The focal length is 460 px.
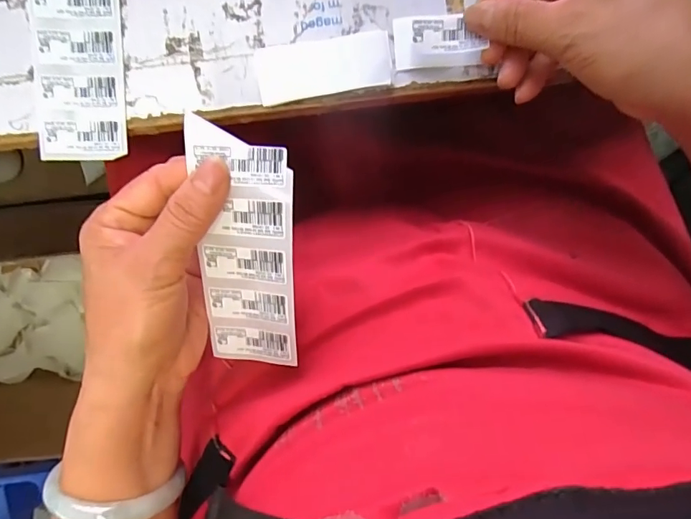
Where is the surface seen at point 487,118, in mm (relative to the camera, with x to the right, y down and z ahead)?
(120, -119, 394)

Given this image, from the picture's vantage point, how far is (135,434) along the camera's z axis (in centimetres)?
23.3

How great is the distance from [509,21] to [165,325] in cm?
23.3

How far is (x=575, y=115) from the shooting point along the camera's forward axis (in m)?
0.35

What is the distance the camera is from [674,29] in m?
0.20

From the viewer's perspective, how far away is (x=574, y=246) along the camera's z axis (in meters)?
0.31

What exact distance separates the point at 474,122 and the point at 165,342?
30.7cm

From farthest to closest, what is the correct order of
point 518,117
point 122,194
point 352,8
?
1. point 518,117
2. point 352,8
3. point 122,194

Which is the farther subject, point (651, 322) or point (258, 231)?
point (651, 322)

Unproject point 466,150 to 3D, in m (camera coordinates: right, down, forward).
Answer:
(0.103, -0.093, 0.398)

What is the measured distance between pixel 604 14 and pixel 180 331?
0.825 feet

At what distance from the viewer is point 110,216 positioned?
8.94 inches

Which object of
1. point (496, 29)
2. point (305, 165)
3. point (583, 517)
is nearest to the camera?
point (583, 517)

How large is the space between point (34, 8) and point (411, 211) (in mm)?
276

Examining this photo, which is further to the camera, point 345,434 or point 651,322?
point 651,322

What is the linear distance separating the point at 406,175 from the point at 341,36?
15.1cm

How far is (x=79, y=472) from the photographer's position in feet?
0.76

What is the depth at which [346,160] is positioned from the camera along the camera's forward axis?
1.382 feet

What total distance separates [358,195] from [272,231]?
19.0cm

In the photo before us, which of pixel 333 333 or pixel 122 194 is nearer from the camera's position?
pixel 122 194

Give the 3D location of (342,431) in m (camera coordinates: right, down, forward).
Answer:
(-0.002, 0.087, 0.236)

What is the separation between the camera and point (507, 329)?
0.799 ft

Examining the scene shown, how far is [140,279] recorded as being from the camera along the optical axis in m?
0.21
